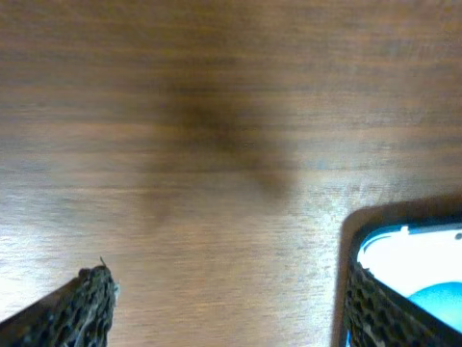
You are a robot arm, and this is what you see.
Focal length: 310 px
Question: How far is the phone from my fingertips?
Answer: I estimate 10.1 cm.

